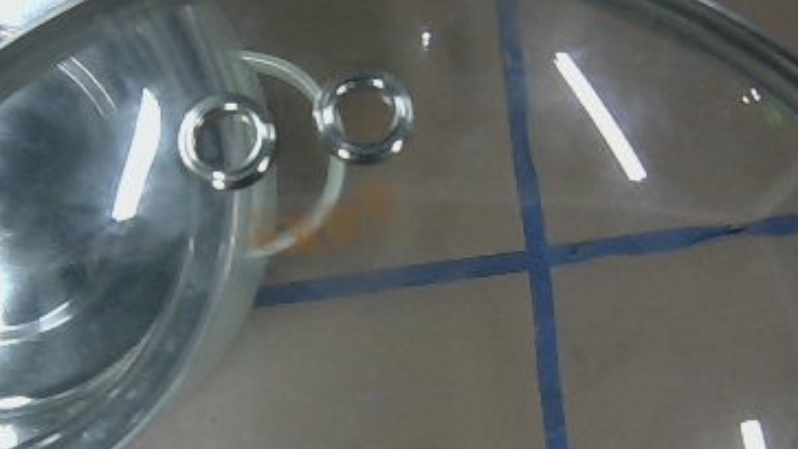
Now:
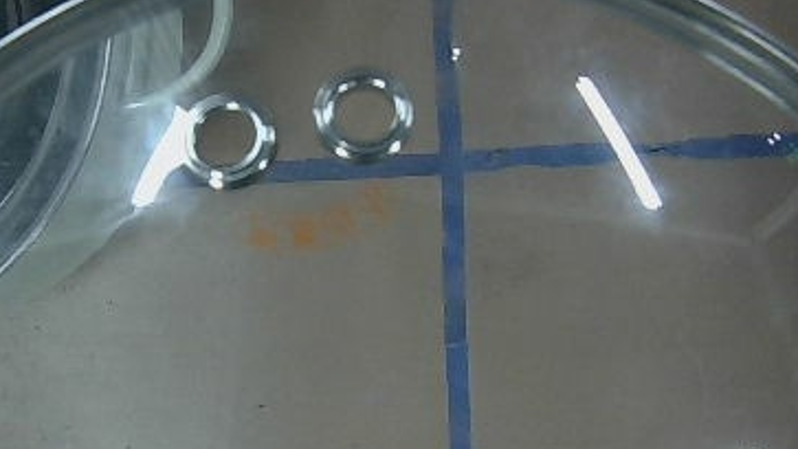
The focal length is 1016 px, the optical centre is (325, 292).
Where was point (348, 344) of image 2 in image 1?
[452, 442]
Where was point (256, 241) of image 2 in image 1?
[354, 349]
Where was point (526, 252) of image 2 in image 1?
[619, 338]
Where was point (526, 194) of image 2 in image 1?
[614, 283]
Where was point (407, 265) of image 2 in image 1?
[504, 360]
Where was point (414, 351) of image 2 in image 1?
[517, 443]
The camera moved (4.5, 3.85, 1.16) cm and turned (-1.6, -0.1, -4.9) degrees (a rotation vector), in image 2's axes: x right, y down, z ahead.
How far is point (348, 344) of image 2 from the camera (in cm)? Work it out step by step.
Match in image 1: (452, 442)
Lens distortion: small
Corrected for the turn = (452, 442) rotated by (1.6, 0.1, 4.9) degrees = (441, 424)
Parallax in x = 441 - 348 = 93 px
Pixels from centre = 441 - 325 = 116 px
Depth = (focal length · move right - pixels from centre · move ahead) / parallax = (1016 · 4.5 - 116 · 1.16) / 93 = (4572 - 134.56) / 93 = 4437.44 / 93 = 47.7 cm
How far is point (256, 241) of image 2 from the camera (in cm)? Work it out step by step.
Match in image 1: (354, 349)
Lens distortion: small
Corrected for the turn = (354, 349) rotated by (1.6, 0.1, 4.9) degrees = (352, 323)
Parallax in x = 352 - 256 = 96 px
Pixels from centre = 352 - 325 = 27 px
Depth = (focal length · move right - pixels from centre · move ahead) / parallax = (1016 · 4.5 - 27 · 1.16) / 96 = (4572 - 31.32) / 96 = 4540.68 / 96 = 47.3 cm
